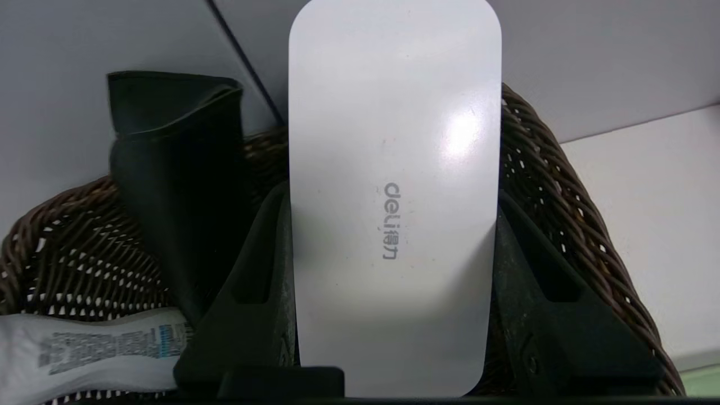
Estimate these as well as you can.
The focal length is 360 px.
Is the distance from the camera to the spot at pixel 26,358 smaller than the distance from the camera to the black pouch at 175,185? Format: JSON
Answer:
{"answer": false}
From the camera's point of view, is the spot at pixel 195,230 or the small white bottle at 85,349 farther away? Format: JSON
Answer:
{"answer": "small white bottle at 85,349"}
I want to know how far the small white bottle at 85,349 is from the black pouch at 175,185. Use cm. Format: JSON
Answer:
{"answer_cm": 11.0}
From the viewpoint of this shot, is the spot at pixel 80,254 under 10 cm away? Format: JSON
Answer:
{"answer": false}
